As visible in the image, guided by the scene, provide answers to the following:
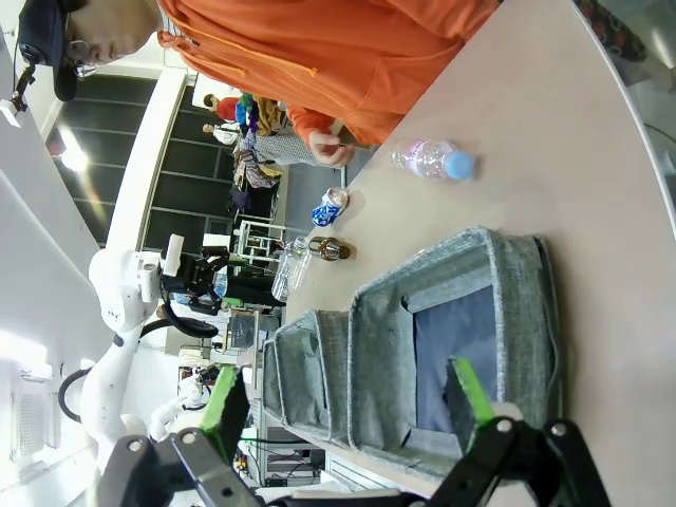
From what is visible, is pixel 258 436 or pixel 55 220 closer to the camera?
pixel 258 436

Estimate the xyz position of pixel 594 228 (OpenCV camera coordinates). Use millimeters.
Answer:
(217, -26, 269)

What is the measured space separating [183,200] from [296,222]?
2.48m

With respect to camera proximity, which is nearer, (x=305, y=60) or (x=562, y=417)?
(x=562, y=417)

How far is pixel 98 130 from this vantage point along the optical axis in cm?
536.3

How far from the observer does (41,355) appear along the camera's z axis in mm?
2455

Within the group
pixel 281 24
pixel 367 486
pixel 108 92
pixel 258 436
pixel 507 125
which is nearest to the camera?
pixel 507 125

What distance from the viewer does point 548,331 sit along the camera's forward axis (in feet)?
0.91

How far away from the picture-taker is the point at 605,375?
0.24 metres

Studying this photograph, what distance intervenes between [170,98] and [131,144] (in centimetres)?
119.4

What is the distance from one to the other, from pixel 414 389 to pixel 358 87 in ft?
1.54

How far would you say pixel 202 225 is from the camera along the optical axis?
6.23 m

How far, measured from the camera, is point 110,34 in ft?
1.46

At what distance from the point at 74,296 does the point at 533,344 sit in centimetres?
416.8

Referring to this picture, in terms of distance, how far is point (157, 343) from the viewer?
208.92 inches

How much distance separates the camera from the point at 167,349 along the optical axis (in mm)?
5237

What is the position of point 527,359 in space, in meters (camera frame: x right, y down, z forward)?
(0.146, 0.077, 0.259)

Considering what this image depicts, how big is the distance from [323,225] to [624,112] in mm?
746

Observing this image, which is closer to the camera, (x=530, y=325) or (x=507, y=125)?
(x=530, y=325)

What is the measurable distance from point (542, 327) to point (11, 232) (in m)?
2.92

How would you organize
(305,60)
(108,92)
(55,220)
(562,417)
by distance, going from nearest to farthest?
(562,417) < (305,60) < (55,220) < (108,92)

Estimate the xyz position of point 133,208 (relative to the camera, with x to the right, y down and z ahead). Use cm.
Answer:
(-331.4, -82.9, 550.7)

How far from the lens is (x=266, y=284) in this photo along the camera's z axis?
4730 millimetres
